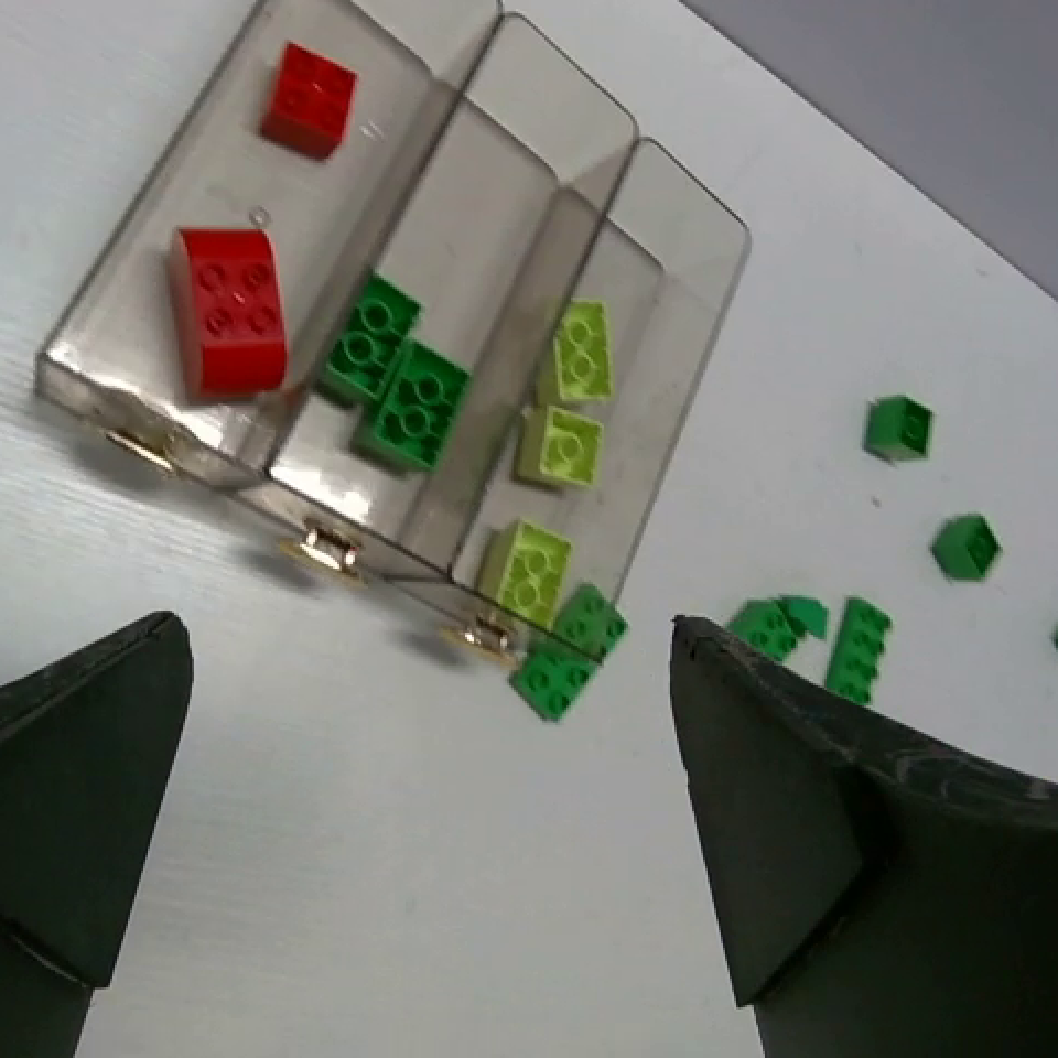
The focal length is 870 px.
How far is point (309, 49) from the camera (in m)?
0.349
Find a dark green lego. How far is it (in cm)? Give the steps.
Location: (353, 375)
Edges: (341, 402), (398, 290)
Size in pixels = sqrt((398 - 341)^2 + (402 - 290)^2) = 126 px
True size ≈ 5.3 cm
Distance = focal length * true size / size in pixels = 870 * 5.3 / 126 = 36.6 cm
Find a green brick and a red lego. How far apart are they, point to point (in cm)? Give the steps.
Green brick: at (525, 560), depth ≈ 39.2 cm
Red lego: at (309, 111), depth ≈ 35.0 cm
Difference in the image plane ≈ 20.5 cm
Depth difference = 39.2 - 35.0 = 4.2 cm
Straight-line distance = sqrt(difference in the image plane^2 + depth difference^2) = sqrt(20.5^2 + 4.2^2) = 20.9 cm
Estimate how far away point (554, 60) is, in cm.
36.7
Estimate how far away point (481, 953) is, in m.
0.401
